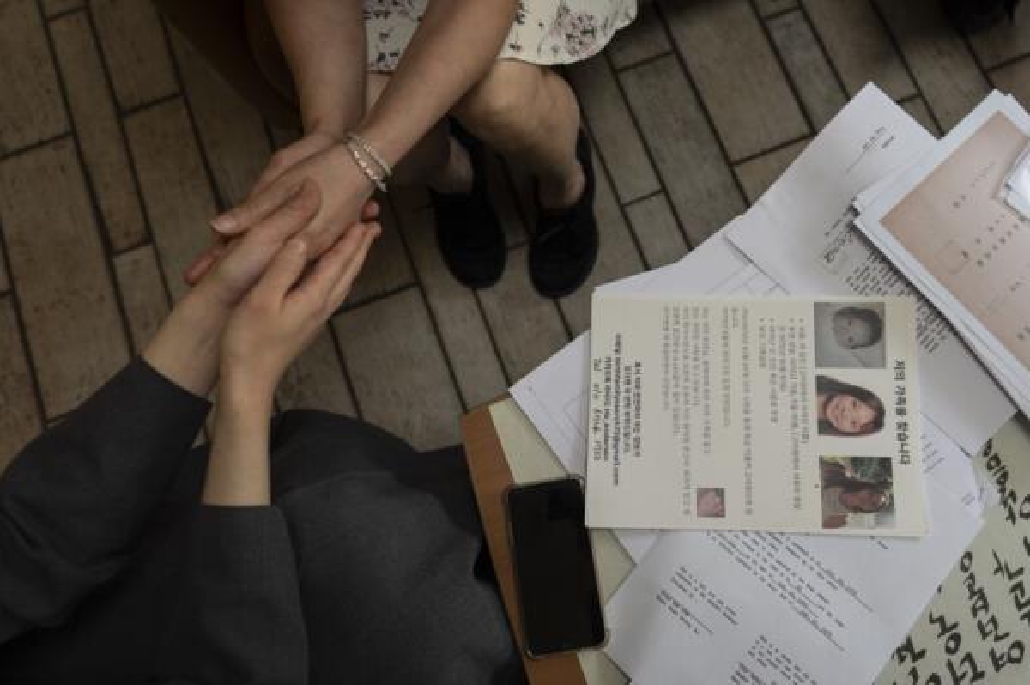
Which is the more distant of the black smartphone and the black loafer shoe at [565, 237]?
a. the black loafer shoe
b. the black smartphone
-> a
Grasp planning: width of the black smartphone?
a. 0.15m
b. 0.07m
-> b
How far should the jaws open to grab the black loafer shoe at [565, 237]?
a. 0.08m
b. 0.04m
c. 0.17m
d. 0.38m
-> a
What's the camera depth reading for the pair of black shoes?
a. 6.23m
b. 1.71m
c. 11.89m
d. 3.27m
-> b
